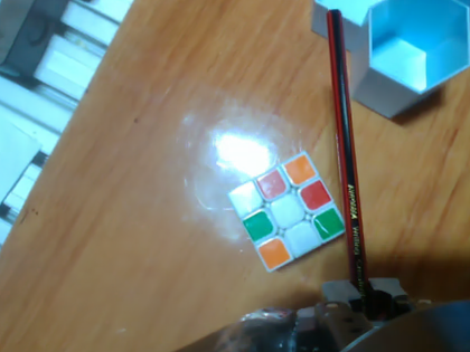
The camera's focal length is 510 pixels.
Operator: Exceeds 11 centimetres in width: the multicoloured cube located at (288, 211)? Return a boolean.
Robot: false
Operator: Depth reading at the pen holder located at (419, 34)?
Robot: about 33.8 centimetres
